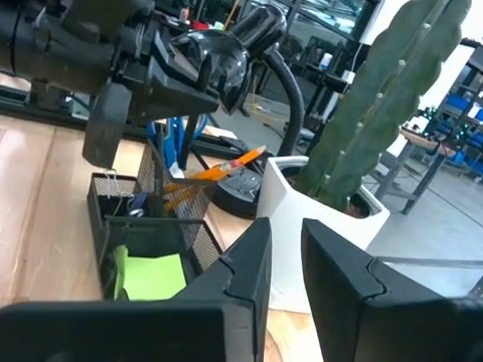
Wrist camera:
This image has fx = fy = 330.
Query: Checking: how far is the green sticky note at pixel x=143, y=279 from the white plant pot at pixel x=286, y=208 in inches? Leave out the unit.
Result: 6.0
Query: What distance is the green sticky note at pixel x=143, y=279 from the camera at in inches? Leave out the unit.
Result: 12.3
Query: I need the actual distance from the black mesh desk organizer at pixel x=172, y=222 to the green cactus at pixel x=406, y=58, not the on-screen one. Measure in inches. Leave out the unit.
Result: 10.8
